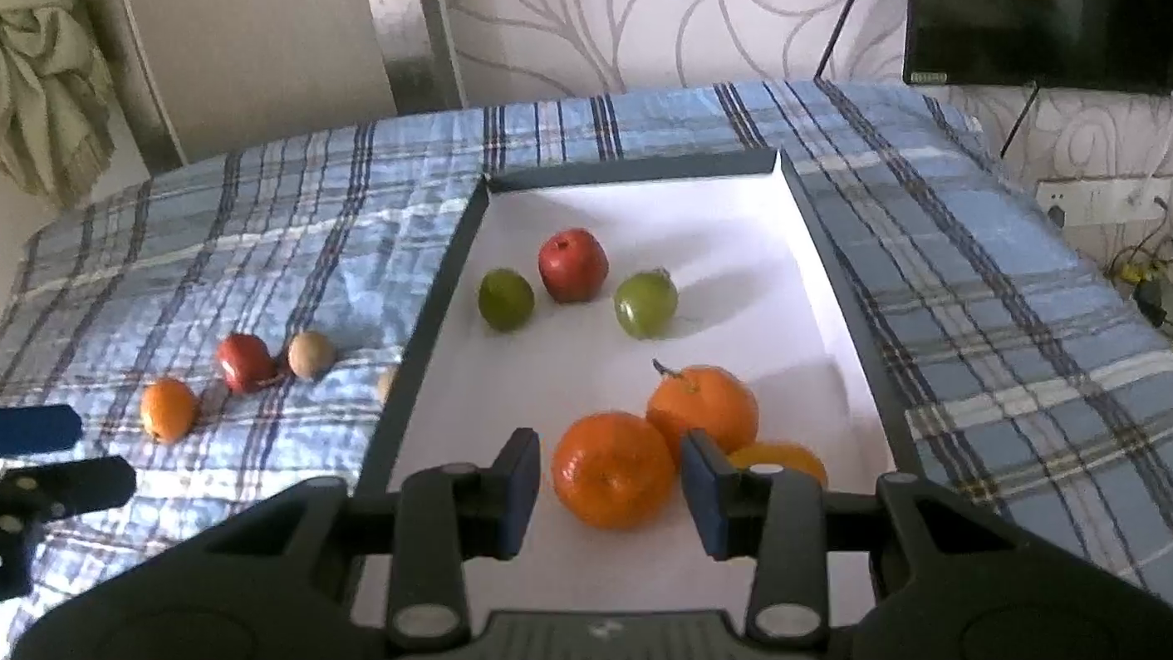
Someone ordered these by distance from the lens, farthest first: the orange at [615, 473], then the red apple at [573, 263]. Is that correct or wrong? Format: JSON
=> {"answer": "wrong"}
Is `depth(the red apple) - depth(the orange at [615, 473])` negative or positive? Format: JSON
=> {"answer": "positive"}
